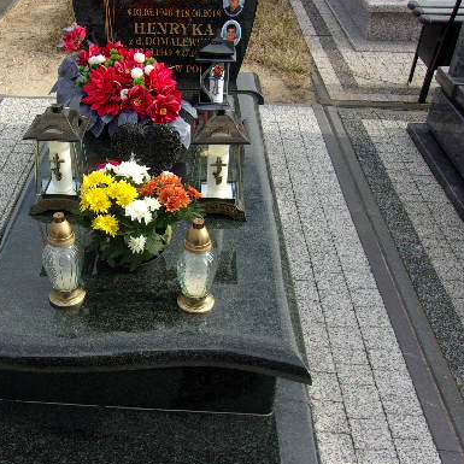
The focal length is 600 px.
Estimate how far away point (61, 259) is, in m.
1.51
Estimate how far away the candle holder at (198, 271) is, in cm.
149.3
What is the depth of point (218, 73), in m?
2.45
